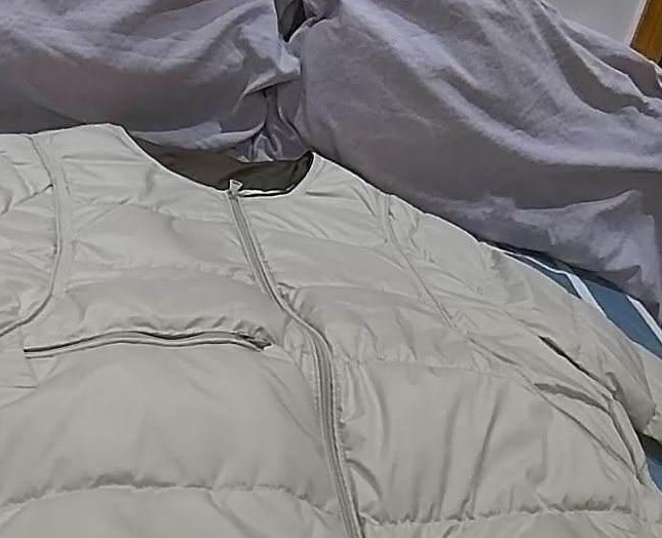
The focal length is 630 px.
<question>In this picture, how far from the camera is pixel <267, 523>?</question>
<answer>Around 8.8 in.</answer>
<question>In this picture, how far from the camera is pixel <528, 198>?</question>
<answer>Around 28.5 in.</answer>
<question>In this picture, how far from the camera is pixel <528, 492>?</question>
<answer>Around 13.1 in.</answer>
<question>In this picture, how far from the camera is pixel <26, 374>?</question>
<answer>Around 10.4 in.</answer>
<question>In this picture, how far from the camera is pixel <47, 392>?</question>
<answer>Around 9.9 in.</answer>
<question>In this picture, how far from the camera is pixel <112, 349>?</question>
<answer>Around 11.2 in.</answer>
